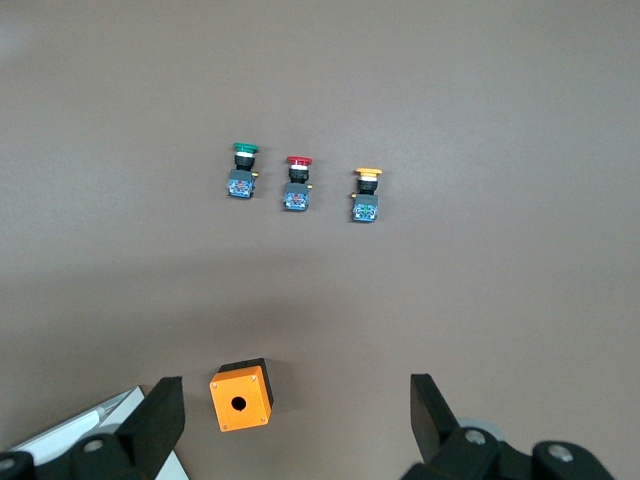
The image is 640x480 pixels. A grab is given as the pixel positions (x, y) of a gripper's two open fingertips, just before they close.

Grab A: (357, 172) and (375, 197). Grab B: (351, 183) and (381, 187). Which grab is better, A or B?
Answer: B

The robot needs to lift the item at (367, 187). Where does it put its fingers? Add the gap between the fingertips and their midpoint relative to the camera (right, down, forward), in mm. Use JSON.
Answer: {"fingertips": [[348, 193], [383, 196]], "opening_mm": 54, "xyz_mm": [66, -70, 583]}

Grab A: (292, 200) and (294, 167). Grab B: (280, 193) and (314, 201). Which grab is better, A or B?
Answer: B

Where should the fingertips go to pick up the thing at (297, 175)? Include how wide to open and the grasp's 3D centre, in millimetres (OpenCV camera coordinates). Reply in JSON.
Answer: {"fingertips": [[280, 182], [318, 184]], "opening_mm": 57, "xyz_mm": [-35, -87, 584]}

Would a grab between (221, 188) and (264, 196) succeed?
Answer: Yes

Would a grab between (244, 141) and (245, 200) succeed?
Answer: Yes

